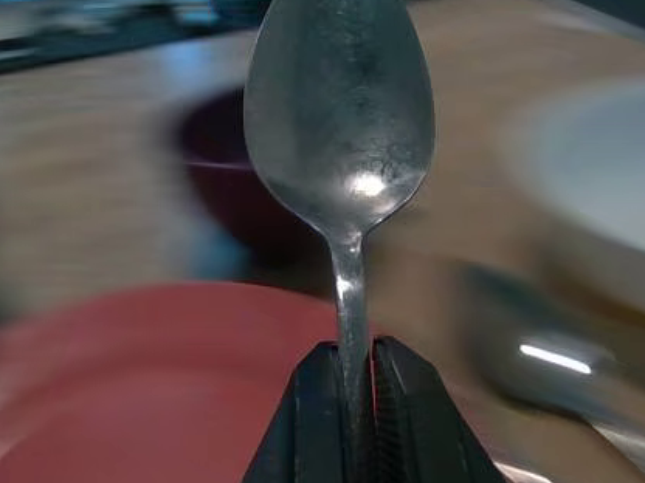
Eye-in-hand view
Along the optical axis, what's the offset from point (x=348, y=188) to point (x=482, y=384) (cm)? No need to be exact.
Point (x=482, y=384) is farther by 9 cm.
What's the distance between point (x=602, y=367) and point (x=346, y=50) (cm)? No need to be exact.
My estimate is 15 cm.
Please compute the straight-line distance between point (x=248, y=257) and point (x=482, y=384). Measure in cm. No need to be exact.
12 cm
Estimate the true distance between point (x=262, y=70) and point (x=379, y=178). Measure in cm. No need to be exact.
Just about 4 cm.
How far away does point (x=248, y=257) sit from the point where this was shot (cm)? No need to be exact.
Looks like 29 cm.
